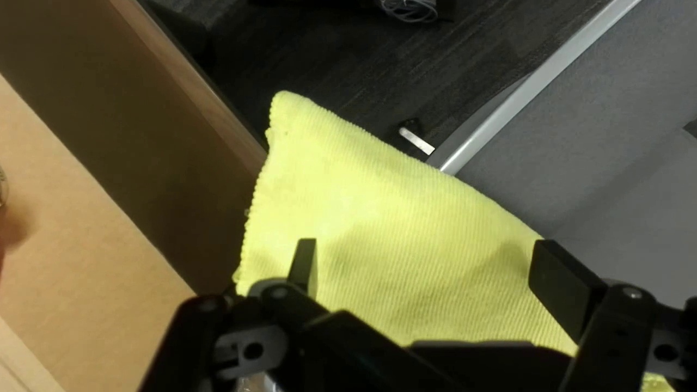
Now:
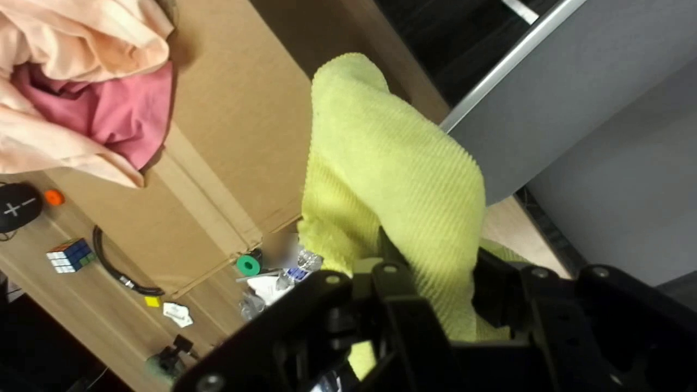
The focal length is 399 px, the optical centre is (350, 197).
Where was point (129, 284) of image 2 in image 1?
out of view
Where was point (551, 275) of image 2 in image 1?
on the gripper
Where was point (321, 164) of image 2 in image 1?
moved
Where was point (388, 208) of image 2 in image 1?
moved
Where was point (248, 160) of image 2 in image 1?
[92, 351]
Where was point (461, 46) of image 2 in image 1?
hidden
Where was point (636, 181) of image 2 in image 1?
hidden
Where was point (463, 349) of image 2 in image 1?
on the gripper
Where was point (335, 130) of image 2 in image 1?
moved
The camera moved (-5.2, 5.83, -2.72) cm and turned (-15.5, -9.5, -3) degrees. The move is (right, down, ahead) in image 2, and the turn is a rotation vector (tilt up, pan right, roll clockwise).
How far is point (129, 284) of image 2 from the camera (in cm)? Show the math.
In image 1: out of view, so can't triangulate
Estimated depth ≈ 98.1 cm
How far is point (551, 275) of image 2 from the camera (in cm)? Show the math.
In image 1: it moves with the camera, so can't triangulate
Estimated depth ≈ 12.3 cm
